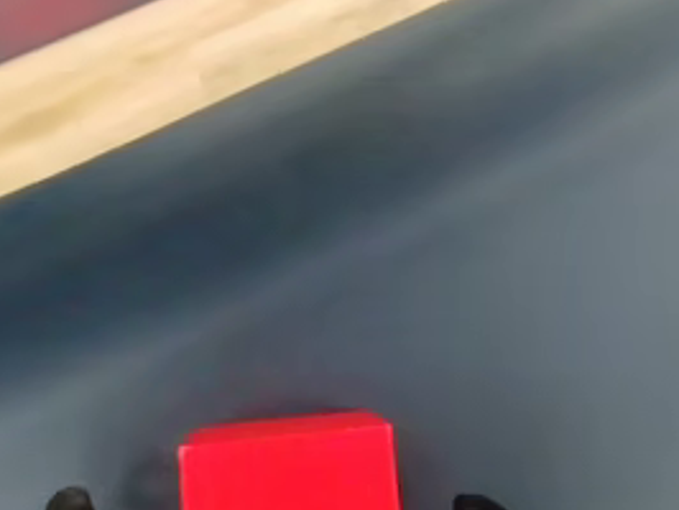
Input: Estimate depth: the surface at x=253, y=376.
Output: about 13.1 cm
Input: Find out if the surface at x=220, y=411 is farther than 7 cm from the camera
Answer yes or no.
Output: yes
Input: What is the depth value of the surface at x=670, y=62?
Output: about 14.5 cm
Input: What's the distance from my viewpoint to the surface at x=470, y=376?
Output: about 13.3 cm
